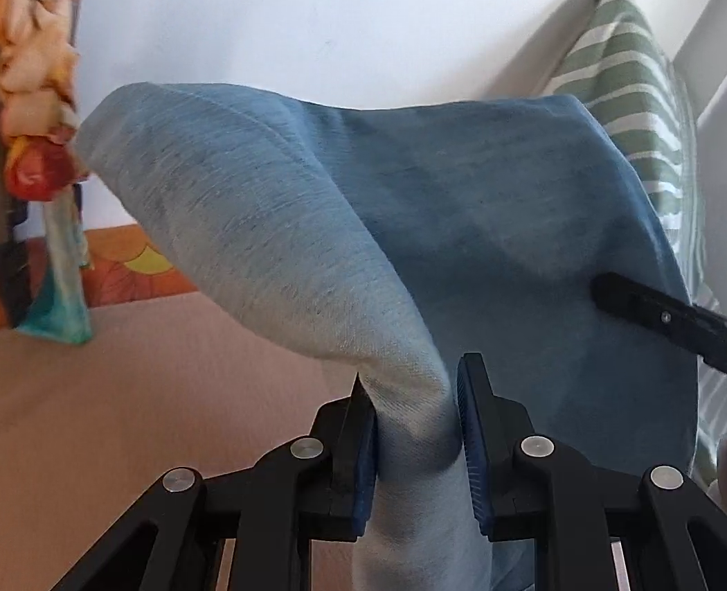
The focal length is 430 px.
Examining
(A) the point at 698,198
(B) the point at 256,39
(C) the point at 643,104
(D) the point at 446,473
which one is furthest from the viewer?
(A) the point at 698,198

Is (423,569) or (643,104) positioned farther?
(643,104)

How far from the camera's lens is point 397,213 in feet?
0.570

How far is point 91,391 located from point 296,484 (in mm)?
212

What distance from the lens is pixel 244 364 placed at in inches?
11.28

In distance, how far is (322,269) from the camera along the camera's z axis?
10.2cm

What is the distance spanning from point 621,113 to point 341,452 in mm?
525

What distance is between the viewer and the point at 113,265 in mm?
289

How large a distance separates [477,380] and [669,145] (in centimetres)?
61.0

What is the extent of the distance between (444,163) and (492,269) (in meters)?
0.053

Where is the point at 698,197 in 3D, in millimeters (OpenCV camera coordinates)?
(708, -199, 687)

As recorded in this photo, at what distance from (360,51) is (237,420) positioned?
30.5 cm

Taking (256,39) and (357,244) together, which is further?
(256,39)

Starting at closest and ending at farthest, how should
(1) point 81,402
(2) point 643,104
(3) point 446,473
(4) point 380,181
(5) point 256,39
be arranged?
(3) point 446,473 → (4) point 380,181 → (1) point 81,402 → (5) point 256,39 → (2) point 643,104

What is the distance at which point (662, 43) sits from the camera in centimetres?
58.9

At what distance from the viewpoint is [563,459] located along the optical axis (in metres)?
0.073

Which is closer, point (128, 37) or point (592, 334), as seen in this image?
point (592, 334)

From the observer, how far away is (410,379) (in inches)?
3.79

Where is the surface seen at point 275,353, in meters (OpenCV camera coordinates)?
(-0.064, 0.042, 0.304)

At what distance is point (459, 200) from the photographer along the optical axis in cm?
18.0

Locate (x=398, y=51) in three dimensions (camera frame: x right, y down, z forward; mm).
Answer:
(27, -223, 347)

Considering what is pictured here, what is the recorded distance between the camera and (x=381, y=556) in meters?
0.109

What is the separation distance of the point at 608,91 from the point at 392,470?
0.520m
